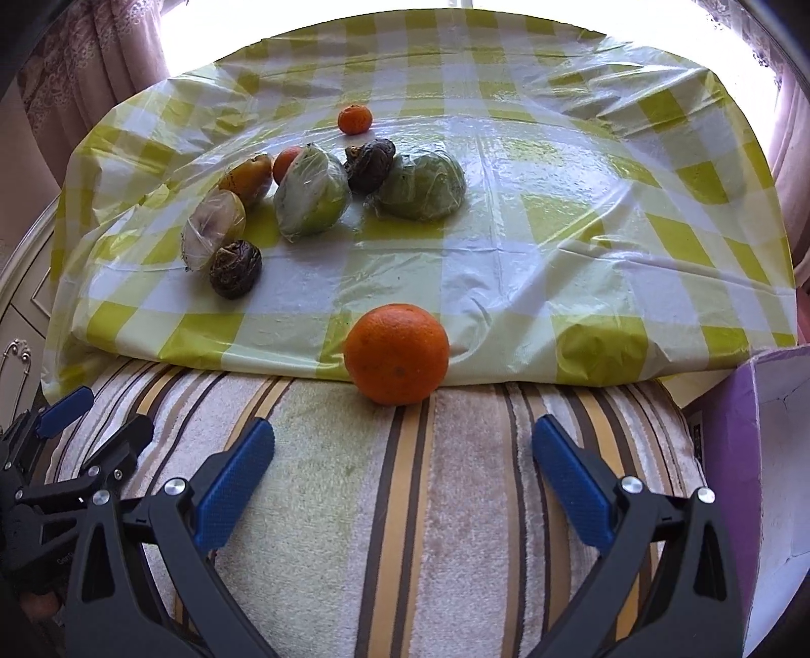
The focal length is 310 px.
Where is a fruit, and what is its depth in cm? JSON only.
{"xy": [398, 348], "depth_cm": 11.1}
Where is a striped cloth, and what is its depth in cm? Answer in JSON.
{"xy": [403, 531], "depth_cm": 9.1}
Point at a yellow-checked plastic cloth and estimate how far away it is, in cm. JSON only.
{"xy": [614, 243], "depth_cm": 16.6}
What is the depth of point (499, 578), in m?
0.071
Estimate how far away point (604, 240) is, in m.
0.167
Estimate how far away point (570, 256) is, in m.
0.161
